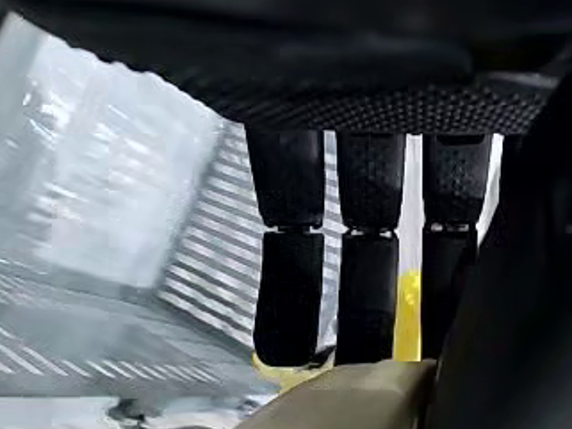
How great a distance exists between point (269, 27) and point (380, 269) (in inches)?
4.01

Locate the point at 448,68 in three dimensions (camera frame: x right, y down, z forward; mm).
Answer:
(17, -15, 58)

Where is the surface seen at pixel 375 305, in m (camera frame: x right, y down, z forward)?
(0.024, 0.025, 0.147)

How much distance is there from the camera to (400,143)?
138mm

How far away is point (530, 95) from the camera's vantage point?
2.69 inches

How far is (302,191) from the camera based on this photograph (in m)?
0.135

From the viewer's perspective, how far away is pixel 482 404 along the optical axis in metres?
0.064

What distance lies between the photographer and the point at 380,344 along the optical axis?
14.4 cm

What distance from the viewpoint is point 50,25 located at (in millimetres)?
66

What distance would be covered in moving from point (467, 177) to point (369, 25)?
90mm

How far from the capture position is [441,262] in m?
0.138

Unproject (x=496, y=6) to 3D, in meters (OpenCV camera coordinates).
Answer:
(0.019, -0.019, 0.050)

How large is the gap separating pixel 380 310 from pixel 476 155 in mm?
49

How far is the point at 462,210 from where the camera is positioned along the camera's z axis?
0.457ft

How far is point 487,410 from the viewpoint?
63 mm
